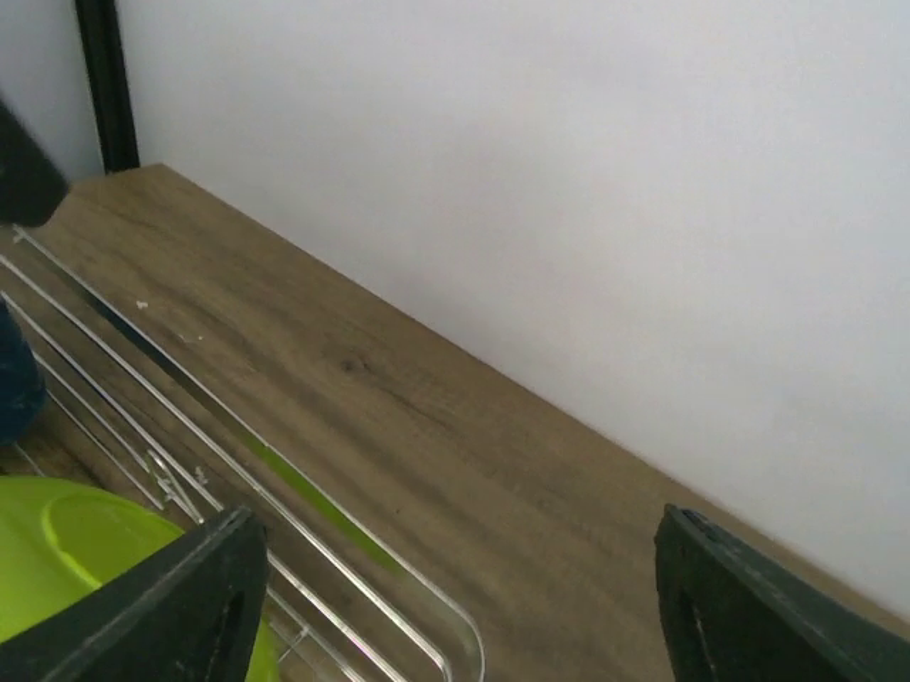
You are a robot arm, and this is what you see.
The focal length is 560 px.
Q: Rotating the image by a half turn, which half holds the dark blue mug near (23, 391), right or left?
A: Right
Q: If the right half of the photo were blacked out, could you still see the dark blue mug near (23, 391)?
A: Yes
